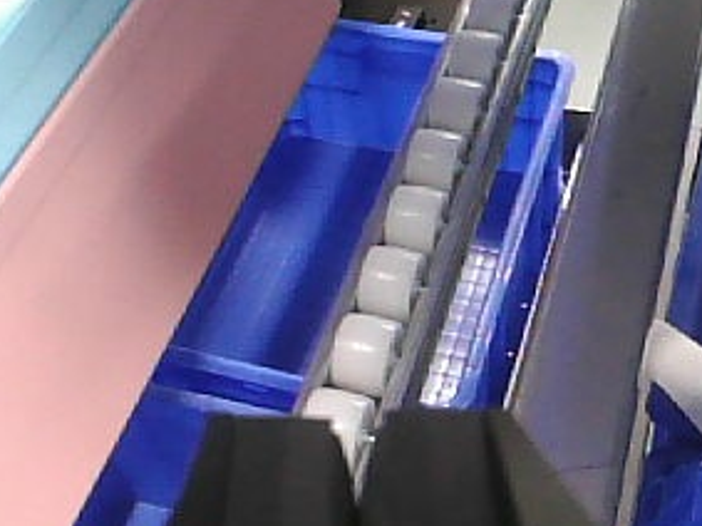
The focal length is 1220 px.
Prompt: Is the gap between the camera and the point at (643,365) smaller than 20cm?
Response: no

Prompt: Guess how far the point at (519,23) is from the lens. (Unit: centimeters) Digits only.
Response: 56.4

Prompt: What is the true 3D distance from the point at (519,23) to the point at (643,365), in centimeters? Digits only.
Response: 20.4

